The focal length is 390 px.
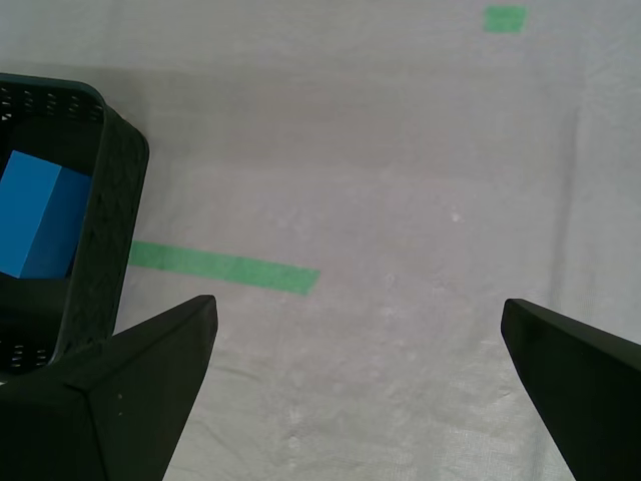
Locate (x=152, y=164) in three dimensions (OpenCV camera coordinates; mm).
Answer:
(-154, -69, 342)

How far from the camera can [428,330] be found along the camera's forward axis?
0.298 metres

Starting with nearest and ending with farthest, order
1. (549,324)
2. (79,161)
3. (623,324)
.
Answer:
(549,324)
(623,324)
(79,161)

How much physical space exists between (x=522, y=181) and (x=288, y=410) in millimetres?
257

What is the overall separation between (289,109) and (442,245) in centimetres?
17.0

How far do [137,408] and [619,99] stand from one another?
0.381 meters

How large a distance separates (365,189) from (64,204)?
0.265m

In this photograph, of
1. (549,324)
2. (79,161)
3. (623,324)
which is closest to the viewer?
(549,324)

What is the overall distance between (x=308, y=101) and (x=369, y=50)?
6.7 cm

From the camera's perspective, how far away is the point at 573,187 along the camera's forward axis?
0.297m

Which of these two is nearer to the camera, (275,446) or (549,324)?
(549,324)

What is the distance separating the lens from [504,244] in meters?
0.302

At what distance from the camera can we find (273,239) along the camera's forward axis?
1.050ft

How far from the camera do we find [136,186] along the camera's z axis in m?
0.332

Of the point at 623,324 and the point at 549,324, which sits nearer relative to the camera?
the point at 549,324

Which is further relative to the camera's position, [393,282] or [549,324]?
[393,282]

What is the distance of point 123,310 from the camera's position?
13.00 inches

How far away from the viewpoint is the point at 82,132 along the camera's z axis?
1.203 feet

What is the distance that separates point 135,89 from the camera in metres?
0.352

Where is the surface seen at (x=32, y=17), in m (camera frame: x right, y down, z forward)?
(-0.287, -0.219, 0.376)

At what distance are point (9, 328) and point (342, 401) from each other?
0.308m

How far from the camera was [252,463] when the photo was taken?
0.302 meters

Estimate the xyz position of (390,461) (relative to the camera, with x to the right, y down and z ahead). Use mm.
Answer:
(47, 164, 288)
